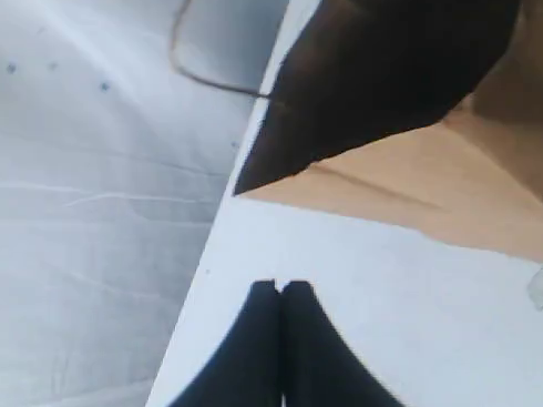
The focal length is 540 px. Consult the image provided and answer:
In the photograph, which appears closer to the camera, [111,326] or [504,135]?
[504,135]

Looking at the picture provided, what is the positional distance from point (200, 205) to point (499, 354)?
0.478 meters

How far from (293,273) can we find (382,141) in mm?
396

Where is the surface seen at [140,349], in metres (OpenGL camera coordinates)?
(-0.201, -0.223, -0.855)

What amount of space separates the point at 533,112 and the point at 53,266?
60.5 centimetres

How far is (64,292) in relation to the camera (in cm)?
71.6

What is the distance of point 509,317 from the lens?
472mm

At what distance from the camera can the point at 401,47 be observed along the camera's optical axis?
1.090 feet

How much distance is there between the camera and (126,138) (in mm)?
689

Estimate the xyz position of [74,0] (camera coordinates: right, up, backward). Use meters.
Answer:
(-0.206, 0.212, -0.565)

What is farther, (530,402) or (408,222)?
(530,402)

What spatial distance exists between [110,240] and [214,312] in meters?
0.173

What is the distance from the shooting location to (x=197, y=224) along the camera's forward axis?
837 mm

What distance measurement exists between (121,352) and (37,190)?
12.29 inches

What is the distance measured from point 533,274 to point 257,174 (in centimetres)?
27.9

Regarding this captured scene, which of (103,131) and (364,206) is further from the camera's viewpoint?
(103,131)

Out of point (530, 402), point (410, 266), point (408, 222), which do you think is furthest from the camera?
point (410, 266)

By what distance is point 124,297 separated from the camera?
0.792 m

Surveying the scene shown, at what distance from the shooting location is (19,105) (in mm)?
577

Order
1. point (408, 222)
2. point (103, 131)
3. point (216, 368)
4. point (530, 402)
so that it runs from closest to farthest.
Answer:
1. point (216, 368)
2. point (408, 222)
3. point (530, 402)
4. point (103, 131)

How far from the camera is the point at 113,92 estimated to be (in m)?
0.648

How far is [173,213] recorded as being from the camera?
0.794m

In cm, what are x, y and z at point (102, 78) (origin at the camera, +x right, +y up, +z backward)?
(-19.6, 14.6, -63.1)
